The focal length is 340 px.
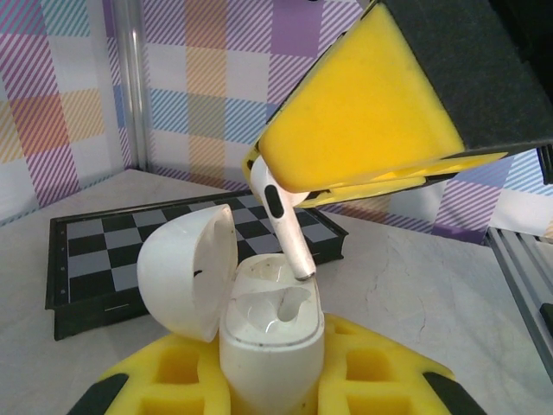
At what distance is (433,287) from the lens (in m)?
0.44

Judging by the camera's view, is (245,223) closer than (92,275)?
No

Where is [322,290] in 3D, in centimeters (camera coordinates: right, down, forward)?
(6.3, 10.2, 41.9)

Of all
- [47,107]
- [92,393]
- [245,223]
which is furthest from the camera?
[47,107]

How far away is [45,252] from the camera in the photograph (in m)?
0.45

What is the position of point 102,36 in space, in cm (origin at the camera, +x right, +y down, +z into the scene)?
(-32.0, -32.5, 63.6)

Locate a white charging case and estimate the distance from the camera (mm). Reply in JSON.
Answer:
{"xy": [270, 346], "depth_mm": 56}

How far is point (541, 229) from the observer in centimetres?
58.4

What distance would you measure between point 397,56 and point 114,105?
2.462 ft

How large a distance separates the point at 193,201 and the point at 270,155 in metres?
0.46

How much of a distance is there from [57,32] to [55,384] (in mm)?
538

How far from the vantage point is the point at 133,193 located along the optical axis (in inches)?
24.75

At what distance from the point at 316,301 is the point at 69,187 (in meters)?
0.68

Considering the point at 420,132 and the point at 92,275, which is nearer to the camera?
the point at 420,132

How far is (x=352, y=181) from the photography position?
7.4cm

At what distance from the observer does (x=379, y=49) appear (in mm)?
65

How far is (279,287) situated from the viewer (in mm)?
73

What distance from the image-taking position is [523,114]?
0.07 m
